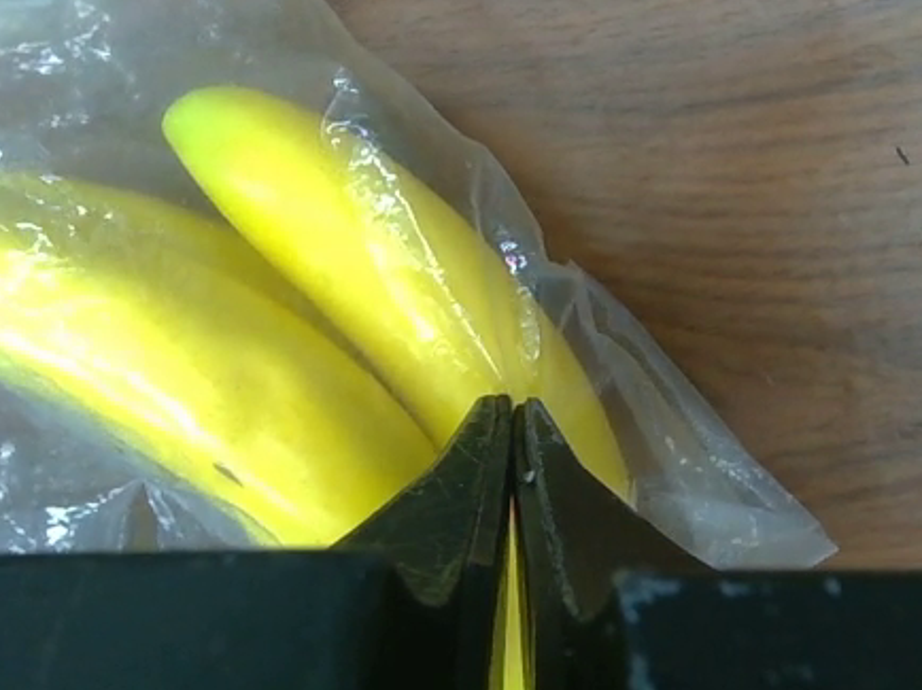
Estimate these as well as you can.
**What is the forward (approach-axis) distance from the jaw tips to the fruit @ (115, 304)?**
6 millimeters

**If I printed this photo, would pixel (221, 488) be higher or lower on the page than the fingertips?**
lower

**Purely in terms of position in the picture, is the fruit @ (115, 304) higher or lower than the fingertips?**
higher

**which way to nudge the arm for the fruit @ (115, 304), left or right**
left

